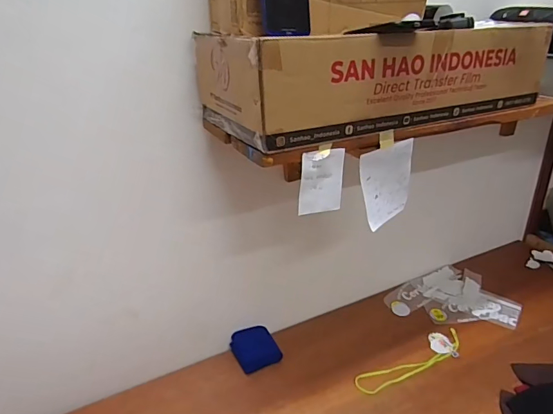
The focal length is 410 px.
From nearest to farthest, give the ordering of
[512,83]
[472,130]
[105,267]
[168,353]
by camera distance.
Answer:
[512,83]
[105,267]
[168,353]
[472,130]

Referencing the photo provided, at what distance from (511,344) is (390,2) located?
959 mm

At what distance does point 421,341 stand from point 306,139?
0.794 m

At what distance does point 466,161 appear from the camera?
4.351 ft

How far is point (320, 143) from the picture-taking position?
639 mm

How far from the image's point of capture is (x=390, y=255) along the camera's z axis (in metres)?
1.342

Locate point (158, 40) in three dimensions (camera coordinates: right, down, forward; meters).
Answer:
(-0.237, -0.336, 0.847)

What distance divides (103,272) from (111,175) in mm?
222

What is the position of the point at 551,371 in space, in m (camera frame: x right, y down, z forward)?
(0.699, 0.420, 1.010)

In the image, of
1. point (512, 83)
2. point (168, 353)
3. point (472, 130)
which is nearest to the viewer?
point (512, 83)

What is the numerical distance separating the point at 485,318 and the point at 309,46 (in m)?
1.038

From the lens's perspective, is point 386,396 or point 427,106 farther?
point 386,396

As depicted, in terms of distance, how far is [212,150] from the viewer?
952 mm

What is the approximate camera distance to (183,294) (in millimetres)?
1057

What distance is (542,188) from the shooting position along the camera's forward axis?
152.6 cm

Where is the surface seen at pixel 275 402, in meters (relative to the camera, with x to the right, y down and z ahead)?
(-0.002, 0.471, 0.997)

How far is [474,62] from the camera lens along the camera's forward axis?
0.713m

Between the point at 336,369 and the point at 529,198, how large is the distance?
1037 millimetres

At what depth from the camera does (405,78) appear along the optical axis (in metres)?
0.660

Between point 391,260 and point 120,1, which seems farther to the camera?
point 391,260

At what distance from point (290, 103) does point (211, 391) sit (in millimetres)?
779

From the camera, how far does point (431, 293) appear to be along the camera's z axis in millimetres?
1326

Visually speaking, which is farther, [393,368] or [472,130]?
[472,130]
